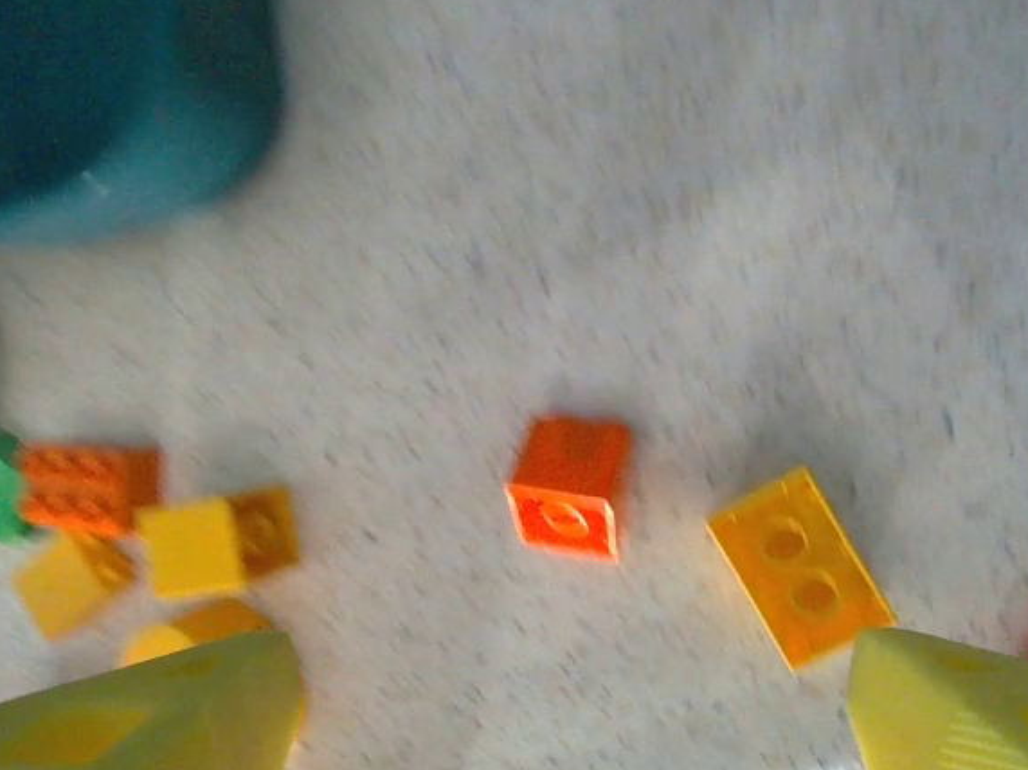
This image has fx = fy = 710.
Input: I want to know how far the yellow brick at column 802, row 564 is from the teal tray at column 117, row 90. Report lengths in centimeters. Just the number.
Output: 29.8
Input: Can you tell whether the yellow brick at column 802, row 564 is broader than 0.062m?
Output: no
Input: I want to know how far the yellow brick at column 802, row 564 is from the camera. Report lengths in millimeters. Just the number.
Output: 192
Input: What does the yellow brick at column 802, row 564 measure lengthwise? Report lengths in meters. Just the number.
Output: 0.048
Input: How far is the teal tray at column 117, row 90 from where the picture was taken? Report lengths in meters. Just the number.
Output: 0.269
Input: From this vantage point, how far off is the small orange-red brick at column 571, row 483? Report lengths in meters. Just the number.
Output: 0.202
